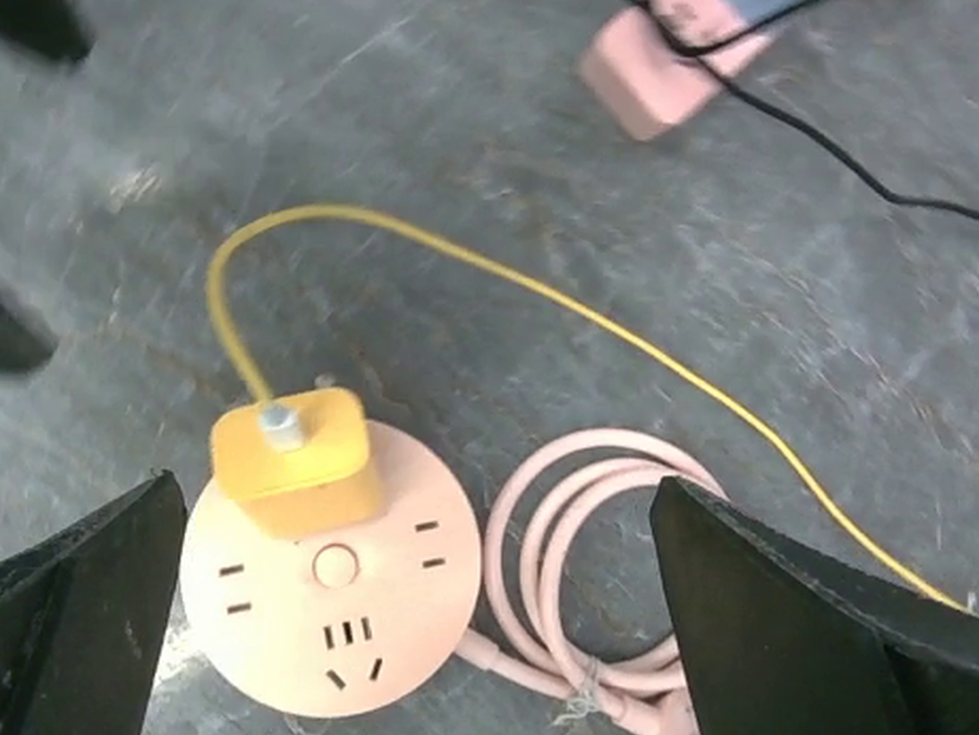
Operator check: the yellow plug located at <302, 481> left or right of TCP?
The yellow plug located at <302, 481> is positioned to the gripper's left.

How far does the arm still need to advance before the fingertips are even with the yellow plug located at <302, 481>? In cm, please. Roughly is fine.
The forward distance from the fingertips along the gripper's pointing direction to the yellow plug located at <302, 481> is 4 centimeters.

